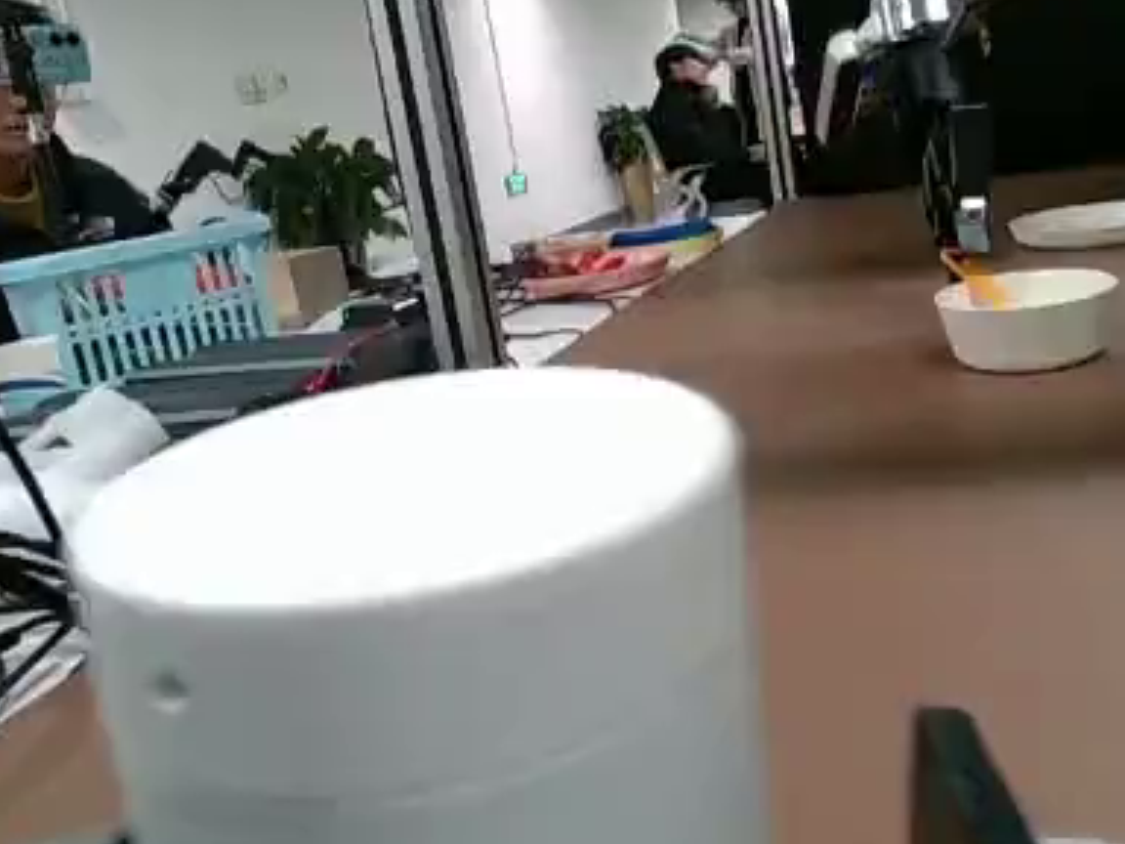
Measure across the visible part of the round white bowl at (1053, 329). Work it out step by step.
Actual size ≈ 10.0 cm
Edges: (944, 328), (1104, 315)
Size in the image = √((1104 − 944)² + (328 − 315)²) = 161 px
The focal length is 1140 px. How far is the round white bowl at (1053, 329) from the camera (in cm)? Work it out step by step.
Distance = focal length × actual size / size in the image = 1140 × 10.0 / 161 = 70.8 cm
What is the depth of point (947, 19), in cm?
82.4
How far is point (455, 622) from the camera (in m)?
0.086
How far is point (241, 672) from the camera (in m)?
0.087
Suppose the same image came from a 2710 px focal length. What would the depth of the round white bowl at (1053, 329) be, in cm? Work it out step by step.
Distance = focal length × actual size / size in the image = 2710 × 10.0 / 161 = 168.3 cm
